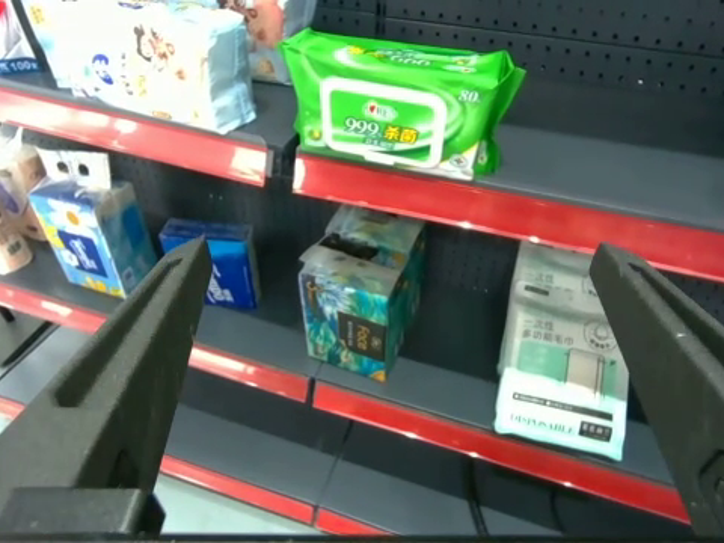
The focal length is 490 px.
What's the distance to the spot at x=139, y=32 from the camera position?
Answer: Roughly 47.5 cm
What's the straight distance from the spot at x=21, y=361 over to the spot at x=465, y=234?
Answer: Roughly 99.6 cm
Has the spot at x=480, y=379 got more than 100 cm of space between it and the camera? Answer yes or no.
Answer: No
